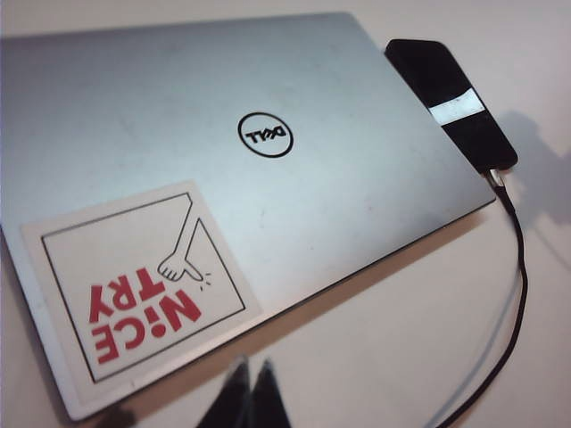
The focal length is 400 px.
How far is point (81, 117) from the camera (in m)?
0.24
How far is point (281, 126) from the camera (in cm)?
29.3
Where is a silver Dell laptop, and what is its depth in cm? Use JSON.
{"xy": [205, 173], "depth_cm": 25.1}
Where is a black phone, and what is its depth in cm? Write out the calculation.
Position in the image: (425, 62)
Edge pixels: (406, 39), (506, 168)
Size in the image = √((506 − 406)² + (168 − 39)²) = 163 px
Actual size ≈ 16.6 cm
Depth = focal length × actual size / size in the image = 400 × 16.6 / 163 = 40.7 cm
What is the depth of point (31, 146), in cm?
22.3
